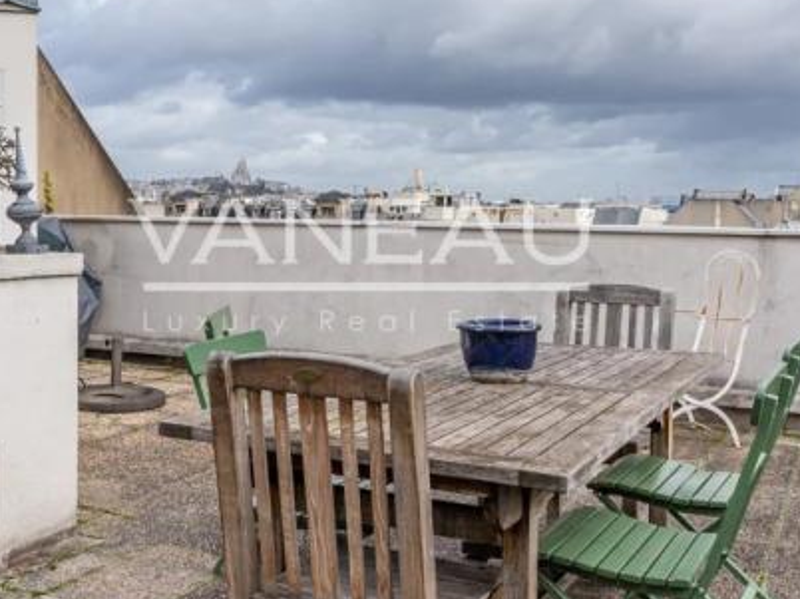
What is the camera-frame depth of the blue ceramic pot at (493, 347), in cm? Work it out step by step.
Edge pixels: (459, 347), (538, 347)
True size across the line of sight ≈ 28.3 cm
Size in the image = 538 − 459 = 79 px
Focal length ≈ 1030 px
Depth = focal length × true size ÷ size in the image = 1030 × 28.3 ÷ 79 = 369.0 cm
